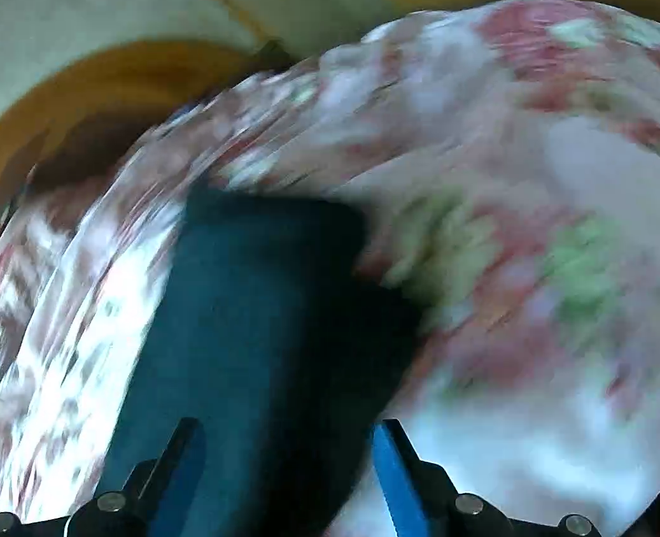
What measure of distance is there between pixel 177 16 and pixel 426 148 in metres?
1.98

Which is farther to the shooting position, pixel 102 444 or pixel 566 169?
pixel 102 444

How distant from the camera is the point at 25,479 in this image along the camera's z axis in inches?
16.03

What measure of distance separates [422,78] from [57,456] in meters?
0.63

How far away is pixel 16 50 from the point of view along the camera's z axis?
1178mm

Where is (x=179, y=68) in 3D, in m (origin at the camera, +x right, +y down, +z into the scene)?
(-0.700, -1.017, 1.655)

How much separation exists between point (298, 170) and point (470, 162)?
0.485 feet

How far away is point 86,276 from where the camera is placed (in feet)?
2.08

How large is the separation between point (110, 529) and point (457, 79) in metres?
0.35

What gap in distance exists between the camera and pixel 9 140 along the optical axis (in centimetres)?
127.2

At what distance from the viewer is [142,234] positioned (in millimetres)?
468

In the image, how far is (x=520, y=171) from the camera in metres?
0.17

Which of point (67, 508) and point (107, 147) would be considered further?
point (107, 147)

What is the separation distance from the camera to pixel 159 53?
5.191ft

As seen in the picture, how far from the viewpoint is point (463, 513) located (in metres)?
0.07

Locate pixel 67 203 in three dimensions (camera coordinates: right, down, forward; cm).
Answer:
(-98.2, -28.3, 123.8)

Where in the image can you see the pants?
[252, 337]

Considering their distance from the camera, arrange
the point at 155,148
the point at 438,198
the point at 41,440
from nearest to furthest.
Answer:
the point at 438,198 < the point at 41,440 < the point at 155,148
